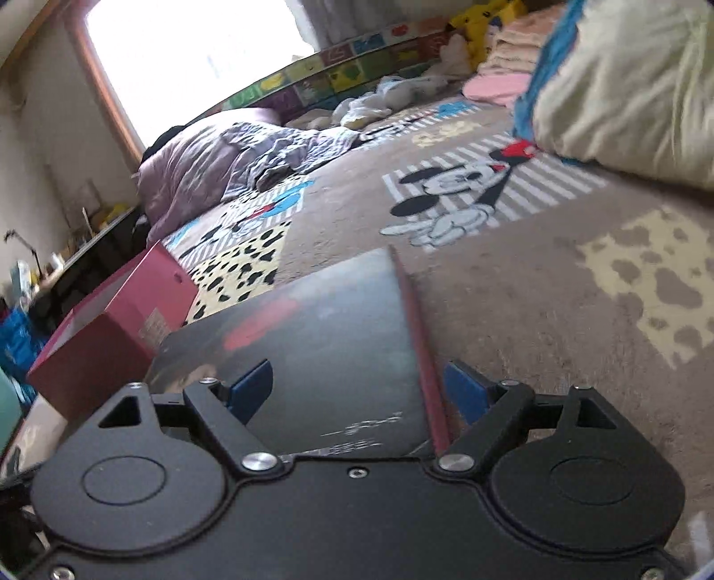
Prompt: Which has the larger depth value, pixel [246, 183] or pixel [500, 307]?
Response: pixel [246, 183]

Prompt: How far is pixel [403, 530] away from pixel [246, 183]?
Response: ~1165 mm

Prompt: Which sits closer to the camera, pixel [325, 384] or pixel [403, 530], in this frame?
Response: pixel [403, 530]

Prompt: Please report the distance between the lens and pixel [184, 174].
Response: ~1142 mm

Prompt: At what distance from the camera does pixel [560, 159] appear?
Response: ~335 mm

Prompt: What is the depth value of pixel [566, 329]?
Response: ~173 mm

